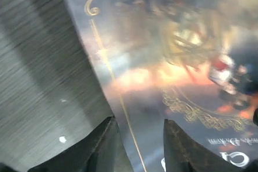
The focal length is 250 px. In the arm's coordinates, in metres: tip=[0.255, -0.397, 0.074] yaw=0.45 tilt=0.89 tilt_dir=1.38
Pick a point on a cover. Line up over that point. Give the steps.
Cover: pixel (176, 67)
Going straight down, the gripper lands at: (118, 113)
Gap right in the picture ≈ 0.017 m
Gap up in the picture ≈ 0.033 m
Picture right, in the arm's axes = (cos(yaw), sin(yaw)) = (cos(0.45), sin(0.45)) = (0.900, 0.435)
Picture up, in the arm's axes = (-sin(yaw), cos(yaw)) = (-0.435, 0.900)
Move = gap right * picture right + gap up * picture up = 0.017 * (0.900, 0.435) + 0.033 * (-0.435, 0.900) = (0.001, 0.037) m
New position = tip + move = (0.255, -0.397) + (0.001, 0.037) = (0.256, -0.360) m
Length of the move = sqrt(0.001^2 + 0.037^2) = 0.037 m
Lined up before the move (within 0.02 m)? 0.037 >= 0.02, so no
